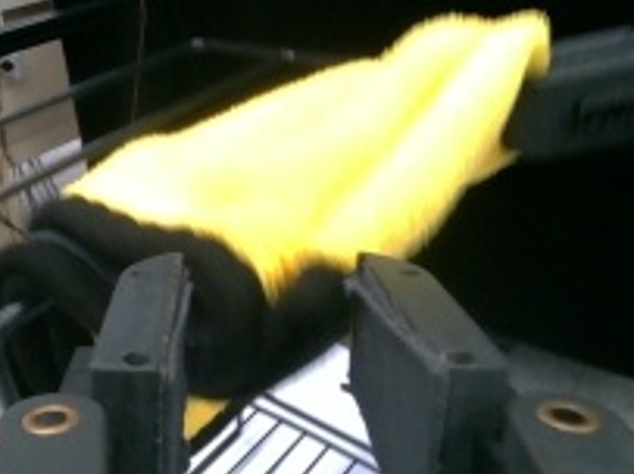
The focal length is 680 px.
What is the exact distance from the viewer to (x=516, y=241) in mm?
1277

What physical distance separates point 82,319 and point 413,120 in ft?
0.34

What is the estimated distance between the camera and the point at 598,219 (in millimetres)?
1183

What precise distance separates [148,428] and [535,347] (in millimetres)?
1388

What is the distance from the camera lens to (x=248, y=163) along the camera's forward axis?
158 millimetres

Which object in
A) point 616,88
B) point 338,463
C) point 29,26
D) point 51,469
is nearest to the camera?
point 51,469

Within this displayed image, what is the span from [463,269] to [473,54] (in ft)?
3.92

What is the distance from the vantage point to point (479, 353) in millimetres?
77

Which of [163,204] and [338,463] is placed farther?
[338,463]

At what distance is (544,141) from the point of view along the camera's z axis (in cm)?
20.3

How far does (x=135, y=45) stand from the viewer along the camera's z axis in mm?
1296

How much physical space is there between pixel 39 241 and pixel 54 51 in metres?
1.49

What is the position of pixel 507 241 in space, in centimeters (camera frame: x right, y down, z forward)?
(33.2, 1.0, 128.7)

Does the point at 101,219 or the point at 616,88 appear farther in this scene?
the point at 616,88

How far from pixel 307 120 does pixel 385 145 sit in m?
0.02

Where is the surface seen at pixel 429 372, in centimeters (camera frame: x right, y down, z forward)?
(1.2, 1.5, 7.6)

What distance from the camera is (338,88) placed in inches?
7.72

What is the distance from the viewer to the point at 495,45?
0.667 feet

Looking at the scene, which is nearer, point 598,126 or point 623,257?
point 598,126

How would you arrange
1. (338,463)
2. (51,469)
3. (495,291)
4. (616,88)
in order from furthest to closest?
(495,291) → (338,463) → (616,88) → (51,469)

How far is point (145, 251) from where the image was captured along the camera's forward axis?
0.13 meters

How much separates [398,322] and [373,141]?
0.10m

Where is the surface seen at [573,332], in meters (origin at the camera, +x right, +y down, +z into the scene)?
(0.456, 0.176, 1.320)
